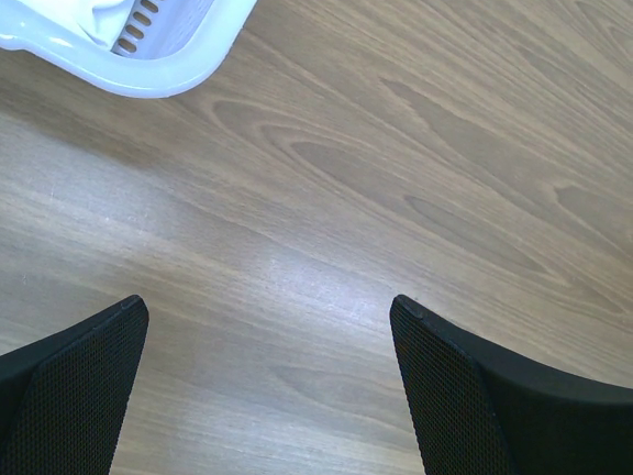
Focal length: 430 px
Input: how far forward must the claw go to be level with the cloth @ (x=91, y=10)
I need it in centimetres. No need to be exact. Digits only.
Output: 16
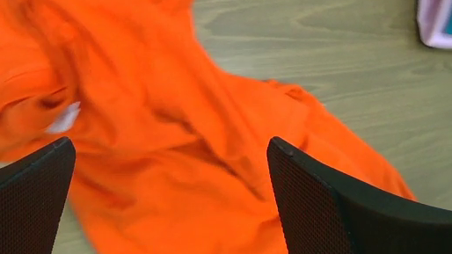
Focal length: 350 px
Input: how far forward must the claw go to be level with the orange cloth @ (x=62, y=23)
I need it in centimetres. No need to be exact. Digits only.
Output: 14
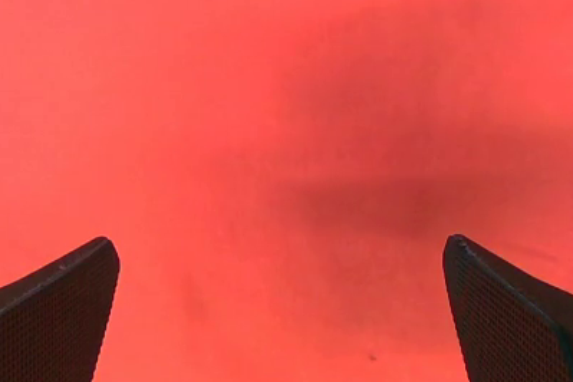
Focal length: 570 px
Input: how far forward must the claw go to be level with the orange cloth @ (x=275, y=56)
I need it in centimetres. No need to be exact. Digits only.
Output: 10
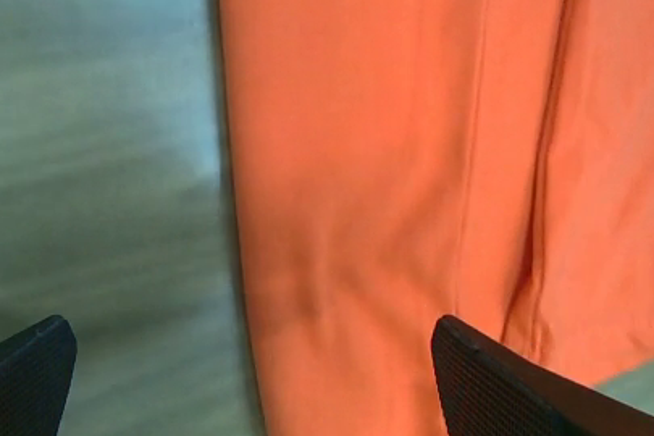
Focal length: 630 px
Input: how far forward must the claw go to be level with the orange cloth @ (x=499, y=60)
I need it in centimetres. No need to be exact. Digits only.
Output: 9
